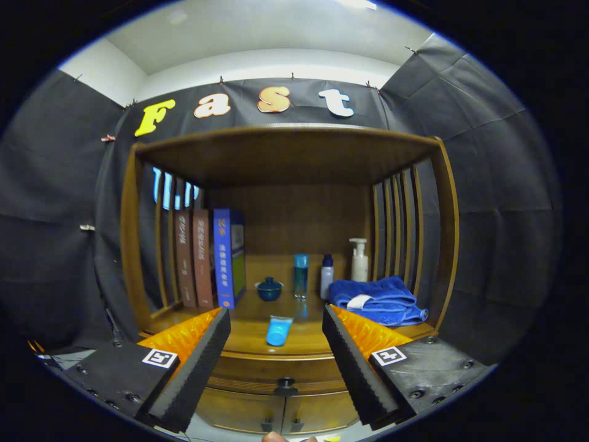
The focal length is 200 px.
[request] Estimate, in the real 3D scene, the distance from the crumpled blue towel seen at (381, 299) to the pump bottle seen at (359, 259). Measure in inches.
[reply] Approximately 7.3 inches
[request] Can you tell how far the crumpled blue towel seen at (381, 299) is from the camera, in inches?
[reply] Approximately 12.9 inches
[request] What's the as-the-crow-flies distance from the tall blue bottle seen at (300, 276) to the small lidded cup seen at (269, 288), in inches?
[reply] Approximately 3.6 inches
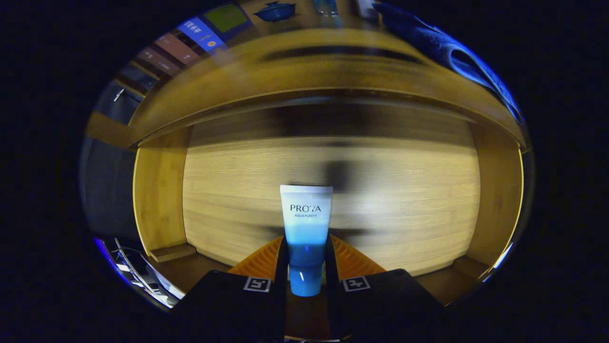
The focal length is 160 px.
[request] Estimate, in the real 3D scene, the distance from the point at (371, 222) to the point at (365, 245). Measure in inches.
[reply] Approximately 1.4 inches
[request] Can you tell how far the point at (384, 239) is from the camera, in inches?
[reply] Approximately 6.2 inches
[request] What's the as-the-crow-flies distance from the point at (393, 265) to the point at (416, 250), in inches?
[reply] Approximately 1.6 inches
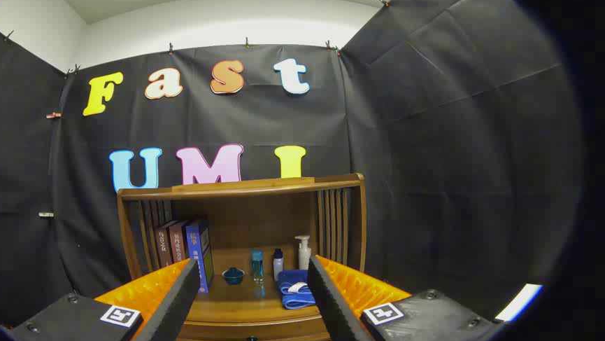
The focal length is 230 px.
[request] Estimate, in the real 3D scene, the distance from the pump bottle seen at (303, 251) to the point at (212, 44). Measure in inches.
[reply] Approximately 68.7 inches
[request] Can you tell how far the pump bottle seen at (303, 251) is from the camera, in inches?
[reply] Approximately 28.7 inches
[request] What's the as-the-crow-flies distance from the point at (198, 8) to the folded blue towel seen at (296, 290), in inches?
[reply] Approximately 107.0 inches
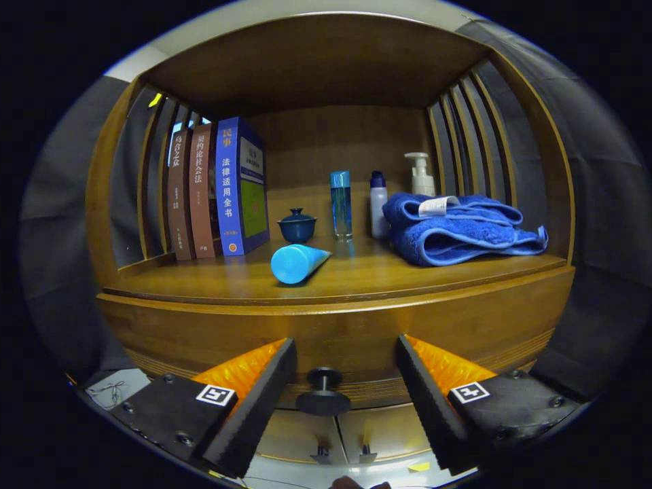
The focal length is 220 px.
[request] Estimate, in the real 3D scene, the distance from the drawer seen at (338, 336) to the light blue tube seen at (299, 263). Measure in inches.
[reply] Approximately 2.8 inches
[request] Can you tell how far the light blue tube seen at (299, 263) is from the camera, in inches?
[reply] Approximately 6.8 inches
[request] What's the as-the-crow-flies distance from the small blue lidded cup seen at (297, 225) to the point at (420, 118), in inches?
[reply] Approximately 16.9 inches
